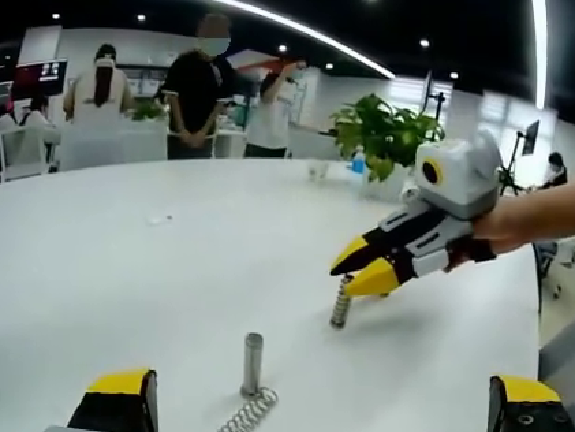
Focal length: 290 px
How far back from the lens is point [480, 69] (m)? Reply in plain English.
Point [480, 69] appears at a camera distance of 3.474 meters.
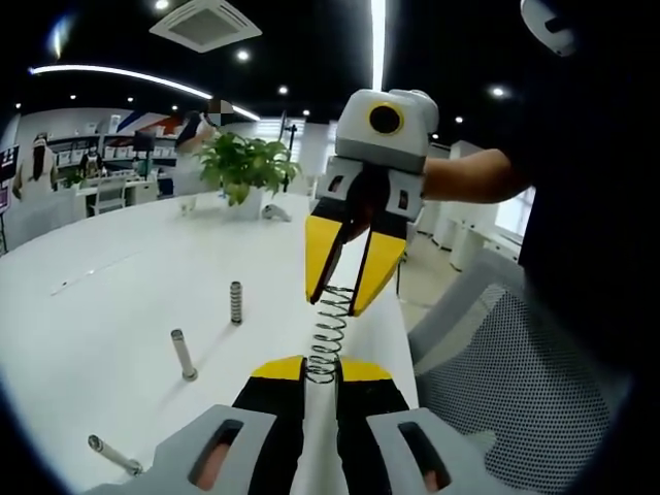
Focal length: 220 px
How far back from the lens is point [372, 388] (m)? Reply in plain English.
Point [372, 388] appears at a camera distance of 0.074 meters.
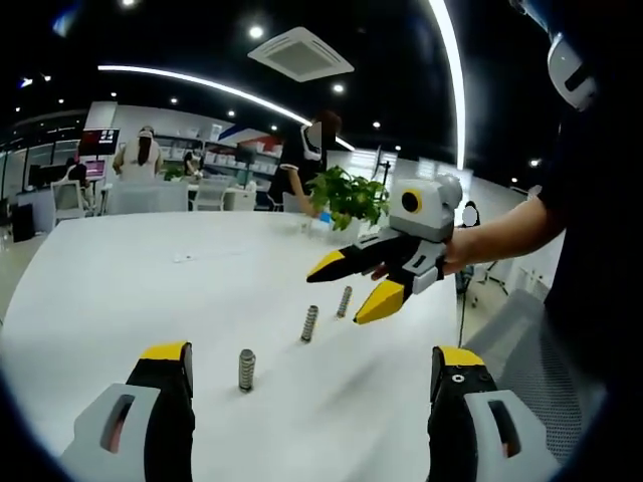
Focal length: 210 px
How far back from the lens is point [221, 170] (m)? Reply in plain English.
Point [221, 170] appears at a camera distance of 4.503 meters.
